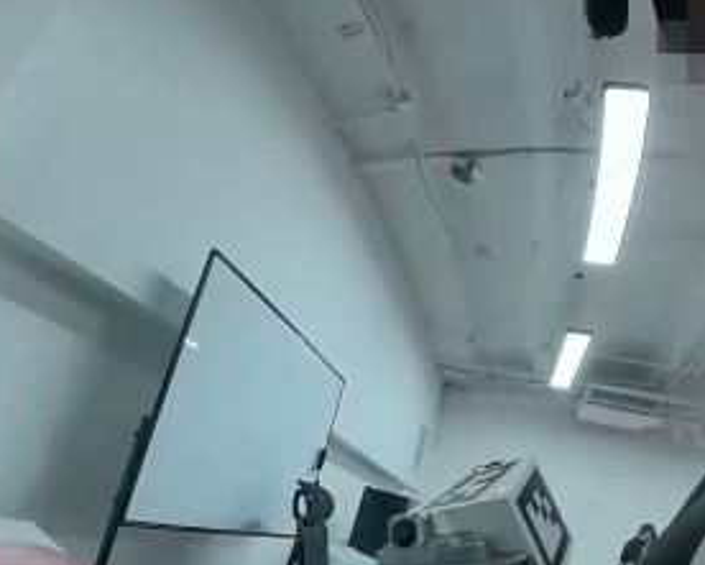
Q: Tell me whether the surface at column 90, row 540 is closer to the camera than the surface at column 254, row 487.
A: yes
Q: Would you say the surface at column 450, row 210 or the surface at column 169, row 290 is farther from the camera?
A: the surface at column 450, row 210
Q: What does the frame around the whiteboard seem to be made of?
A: Dark metal or plastic
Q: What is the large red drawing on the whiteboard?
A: There is no large red drawing on the whiteboard; it looks blank.
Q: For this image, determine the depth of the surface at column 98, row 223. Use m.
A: 1.02 m
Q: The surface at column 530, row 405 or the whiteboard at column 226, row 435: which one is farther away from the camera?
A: the surface at column 530, row 405
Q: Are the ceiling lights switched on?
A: Yes, they are lit.
